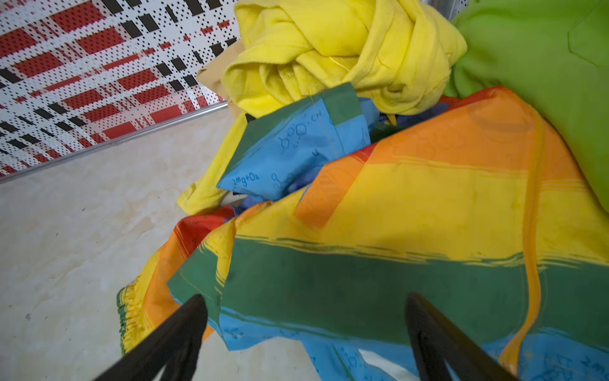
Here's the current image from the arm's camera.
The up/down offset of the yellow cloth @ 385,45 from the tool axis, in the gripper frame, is 104 mm up.
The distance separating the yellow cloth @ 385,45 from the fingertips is 181 mm.
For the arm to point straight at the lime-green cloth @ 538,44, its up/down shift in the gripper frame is 108 mm up.
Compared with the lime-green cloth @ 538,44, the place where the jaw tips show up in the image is lower.
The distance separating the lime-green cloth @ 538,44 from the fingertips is 283 mm.
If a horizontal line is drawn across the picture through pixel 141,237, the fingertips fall below it.
